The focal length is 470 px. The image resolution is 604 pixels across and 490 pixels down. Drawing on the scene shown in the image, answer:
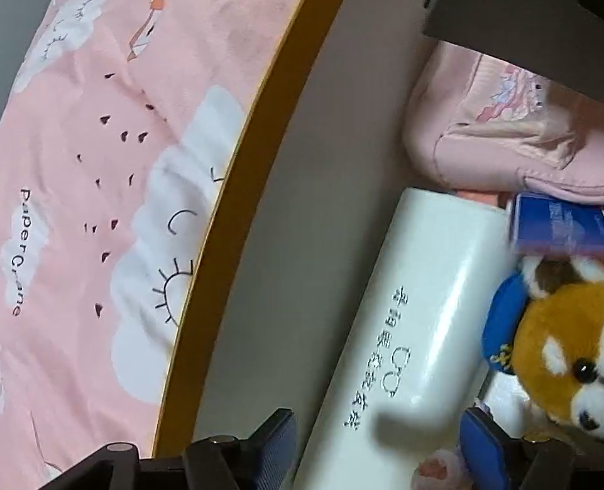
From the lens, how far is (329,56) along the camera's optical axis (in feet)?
0.52

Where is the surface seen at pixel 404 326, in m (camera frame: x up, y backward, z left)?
(-0.033, -0.185, -0.041)

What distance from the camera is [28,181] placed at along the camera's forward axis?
1.770 feet

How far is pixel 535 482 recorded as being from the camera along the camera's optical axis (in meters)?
0.07

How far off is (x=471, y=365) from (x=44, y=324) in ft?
1.59

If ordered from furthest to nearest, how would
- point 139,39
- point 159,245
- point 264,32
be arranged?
1. point 139,39
2. point 159,245
3. point 264,32

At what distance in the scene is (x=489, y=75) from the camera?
0.586ft

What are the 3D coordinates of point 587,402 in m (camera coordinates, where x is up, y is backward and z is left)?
(-0.044, -0.110, -0.081)

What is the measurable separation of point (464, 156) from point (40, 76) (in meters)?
0.65

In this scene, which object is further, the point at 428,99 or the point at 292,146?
the point at 428,99

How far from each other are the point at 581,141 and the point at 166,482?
168 millimetres

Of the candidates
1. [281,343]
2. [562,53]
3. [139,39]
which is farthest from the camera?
[139,39]

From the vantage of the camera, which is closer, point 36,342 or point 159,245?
point 159,245

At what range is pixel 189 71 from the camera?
1.031 feet

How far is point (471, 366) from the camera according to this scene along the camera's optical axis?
6.58 inches

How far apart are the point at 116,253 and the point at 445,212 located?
0.27 m

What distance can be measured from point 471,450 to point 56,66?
2.261ft

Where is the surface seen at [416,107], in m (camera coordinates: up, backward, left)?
(0.060, -0.191, -0.047)

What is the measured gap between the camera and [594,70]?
0.298 ft

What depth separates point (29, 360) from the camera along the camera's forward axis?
0.49 m

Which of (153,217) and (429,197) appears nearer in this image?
(429,197)

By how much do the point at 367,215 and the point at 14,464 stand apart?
26.82 inches

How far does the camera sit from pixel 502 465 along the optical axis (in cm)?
8.8
